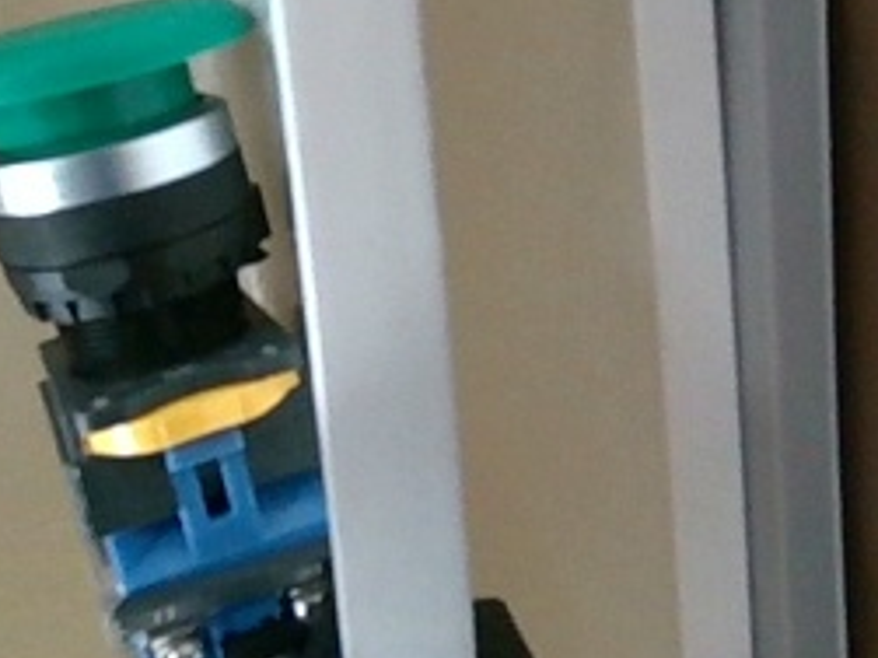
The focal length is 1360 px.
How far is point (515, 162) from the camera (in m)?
0.231
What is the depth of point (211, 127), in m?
0.139
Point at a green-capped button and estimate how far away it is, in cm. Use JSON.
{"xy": [96, 78], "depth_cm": 13.5}
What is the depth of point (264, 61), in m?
0.143
